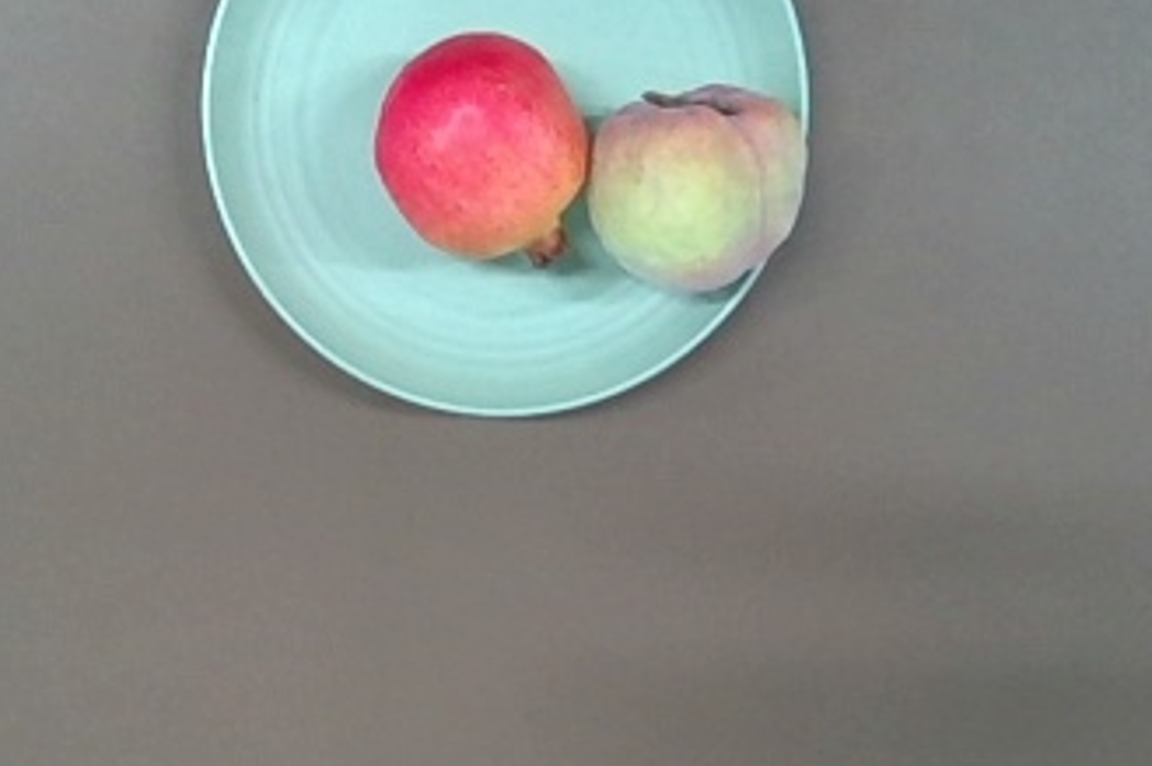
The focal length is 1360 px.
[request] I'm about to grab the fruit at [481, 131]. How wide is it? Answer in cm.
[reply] 8 cm
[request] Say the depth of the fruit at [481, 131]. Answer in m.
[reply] 0.47 m
